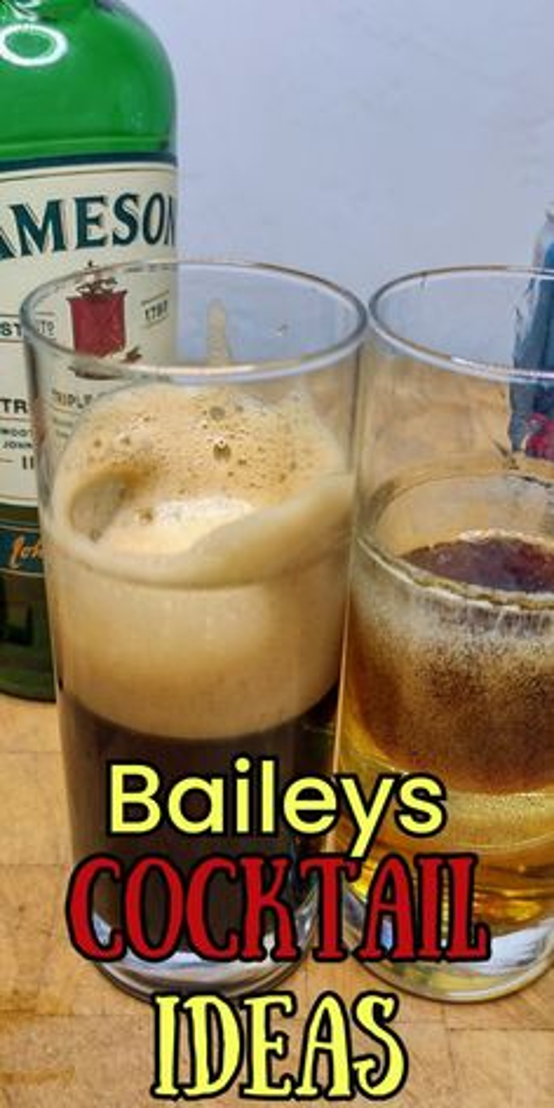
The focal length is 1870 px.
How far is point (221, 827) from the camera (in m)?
0.429
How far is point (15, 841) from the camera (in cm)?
49.7
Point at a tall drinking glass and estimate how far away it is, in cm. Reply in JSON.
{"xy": [193, 559], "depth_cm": 39.3}
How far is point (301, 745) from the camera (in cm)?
43.1
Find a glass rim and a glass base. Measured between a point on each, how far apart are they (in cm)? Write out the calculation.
Glass rim: at (200, 369), depth ≈ 38.0 cm
Glass base: at (205, 970), depth ≈ 44.9 cm
Gap across the image ≈ 13.7 cm
Depth gap = 44.9 - 38.0 = 6.9 cm
Straight-line distance = √(gap across the image² + depth gap²) = √(13.7² + 6.9²) = 15.3 cm
